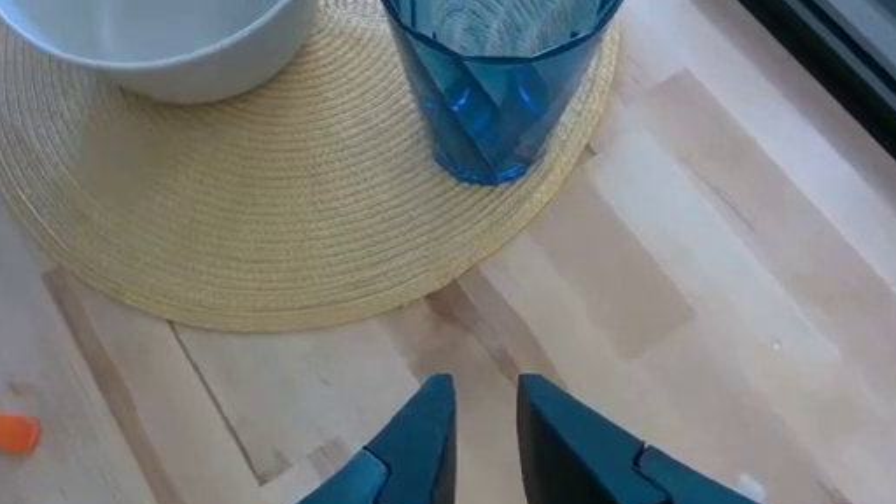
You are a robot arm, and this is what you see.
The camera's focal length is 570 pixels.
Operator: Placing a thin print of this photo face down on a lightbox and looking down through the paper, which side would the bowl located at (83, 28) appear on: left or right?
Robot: Right.
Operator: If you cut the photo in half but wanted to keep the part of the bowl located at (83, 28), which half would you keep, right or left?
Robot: Left.
